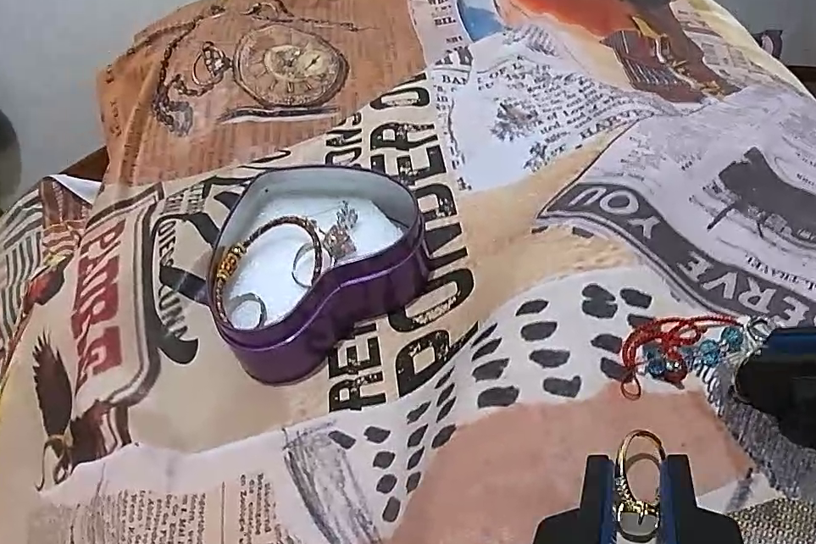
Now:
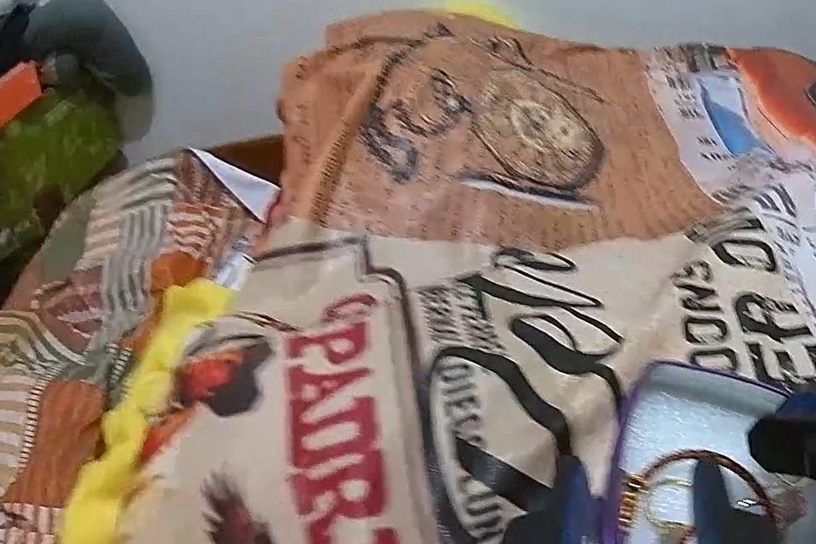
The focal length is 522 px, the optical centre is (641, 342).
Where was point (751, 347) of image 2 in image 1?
[374, 158]
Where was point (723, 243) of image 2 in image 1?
[381, 96]
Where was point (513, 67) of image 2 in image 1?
[273, 22]
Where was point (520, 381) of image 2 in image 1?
[207, 223]
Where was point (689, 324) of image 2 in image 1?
[331, 155]
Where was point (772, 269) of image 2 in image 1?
[421, 103]
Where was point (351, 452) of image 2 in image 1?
[100, 288]
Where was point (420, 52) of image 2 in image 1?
[194, 32]
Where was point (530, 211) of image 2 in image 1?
[278, 129]
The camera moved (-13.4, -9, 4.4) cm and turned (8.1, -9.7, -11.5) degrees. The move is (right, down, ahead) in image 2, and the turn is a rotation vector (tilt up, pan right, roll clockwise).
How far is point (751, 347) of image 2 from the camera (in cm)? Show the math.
Match in image 1: (374, 158)
Lens distortion: too large to triangulate
Depth ≈ 23.8 cm
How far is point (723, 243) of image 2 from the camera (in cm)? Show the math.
Match in image 1: (381, 96)
Lens distortion: too large to triangulate
Depth ≈ 28.6 cm
